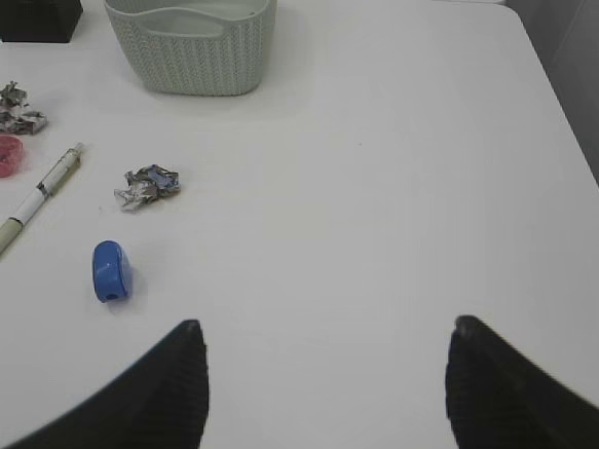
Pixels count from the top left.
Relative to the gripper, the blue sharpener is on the left.
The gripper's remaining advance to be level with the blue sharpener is 209 millimeters.
